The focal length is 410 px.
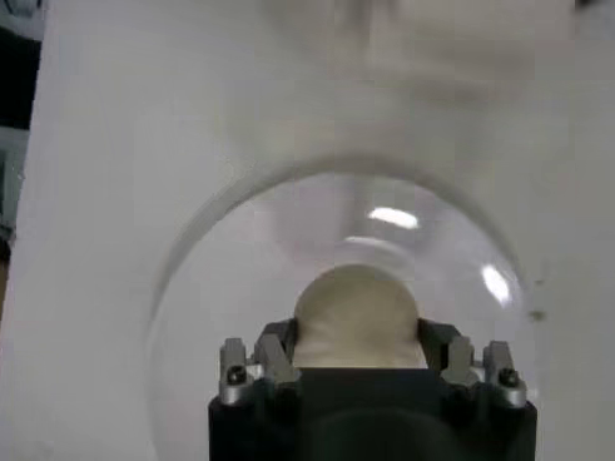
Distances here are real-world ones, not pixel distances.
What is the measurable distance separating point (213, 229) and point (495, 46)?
1.021 feet

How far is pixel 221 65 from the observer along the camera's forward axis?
0.358m

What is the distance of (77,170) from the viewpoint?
34.9 cm

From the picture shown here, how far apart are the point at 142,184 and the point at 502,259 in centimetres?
32.7

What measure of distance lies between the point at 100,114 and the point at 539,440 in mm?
489

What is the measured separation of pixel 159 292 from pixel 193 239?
0.051 metres

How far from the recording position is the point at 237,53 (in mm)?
359

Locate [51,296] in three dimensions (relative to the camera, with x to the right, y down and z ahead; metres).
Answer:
(-0.205, 0.053, 0.344)

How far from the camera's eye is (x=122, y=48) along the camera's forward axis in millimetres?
355

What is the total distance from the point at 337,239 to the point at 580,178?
25.2 centimetres

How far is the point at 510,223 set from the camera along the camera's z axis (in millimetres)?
375

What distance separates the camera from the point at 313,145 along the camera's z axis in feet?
1.184

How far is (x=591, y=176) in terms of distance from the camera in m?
0.383

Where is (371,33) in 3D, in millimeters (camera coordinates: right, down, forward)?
(58, -178, 367)

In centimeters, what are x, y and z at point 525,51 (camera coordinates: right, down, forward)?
(21.1, -17.3, 38.0)

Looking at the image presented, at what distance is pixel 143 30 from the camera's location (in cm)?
35.6

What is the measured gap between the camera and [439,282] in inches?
14.01

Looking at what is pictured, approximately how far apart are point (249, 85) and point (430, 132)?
16.6 cm
